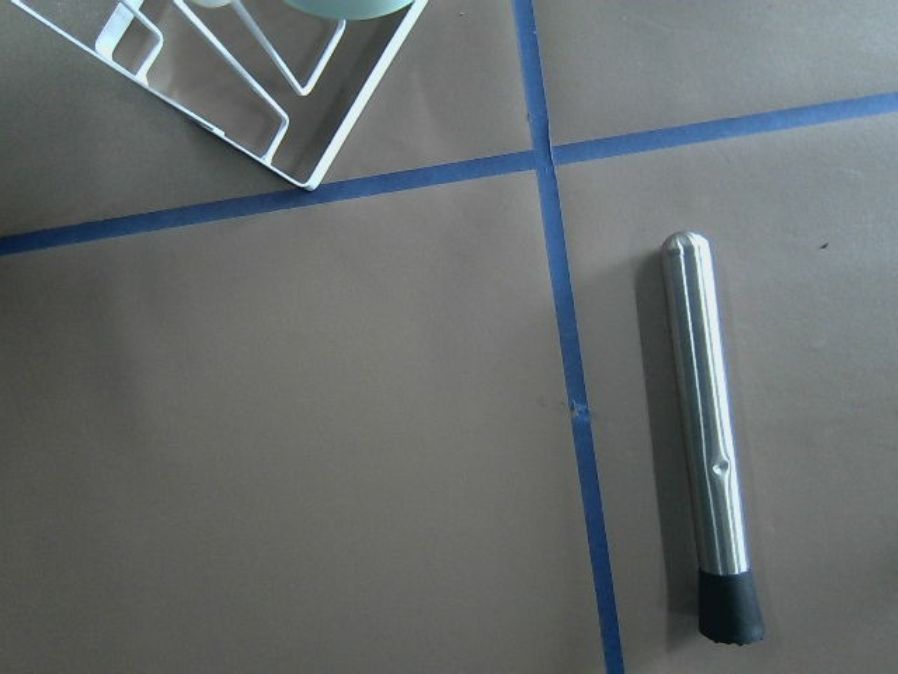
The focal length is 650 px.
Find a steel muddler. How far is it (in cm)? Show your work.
Pixel: (709, 450)
Edge pixels: (676, 233), (733, 643)
Size in the image = √((733 − 676)² + (643 − 233)²) = 414 px
Physical size ≈ 20.9 cm
Distance from the camera = focal length × physical size ÷ size in the image = 650 × 20.9 ÷ 414 = 32.8 cm
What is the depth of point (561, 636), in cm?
35.5
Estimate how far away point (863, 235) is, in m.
0.34
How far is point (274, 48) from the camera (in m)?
0.33
